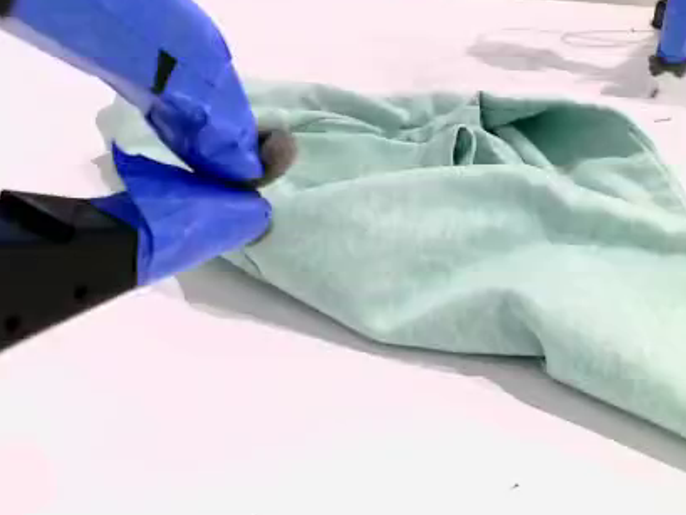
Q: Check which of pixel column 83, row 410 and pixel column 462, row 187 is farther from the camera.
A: pixel column 462, row 187
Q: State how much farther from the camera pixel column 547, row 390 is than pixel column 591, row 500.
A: 2.7 cm
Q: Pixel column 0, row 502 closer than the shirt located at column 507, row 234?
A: yes
